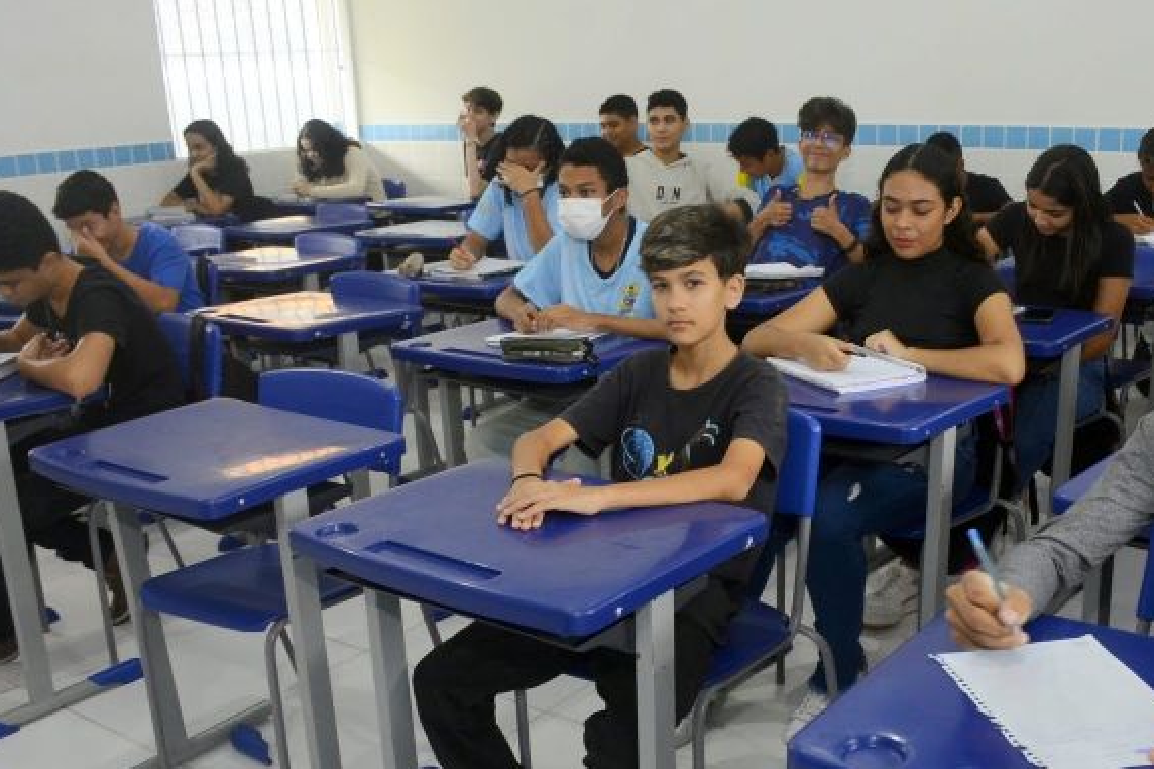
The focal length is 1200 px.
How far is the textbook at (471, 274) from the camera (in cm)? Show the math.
Opposite edges: (422, 274), (523, 266)
True size ≈ 35.6 cm
Apparent size = √((523 − 422)² + (274 − 266)²) = 101 px
Depth = focal length × true size ÷ apparent size = 1200 × 35.6 ÷ 101 = 423.0 cm
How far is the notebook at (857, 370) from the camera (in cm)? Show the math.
Opposite edges: (768, 359), (926, 377)
True size ≈ 34.5 cm
Apparent size = √((926 − 768)² + (377 − 359)²) = 159 px
Depth = focal length × true size ÷ apparent size = 1200 × 34.5 ÷ 159 = 260.4 cm
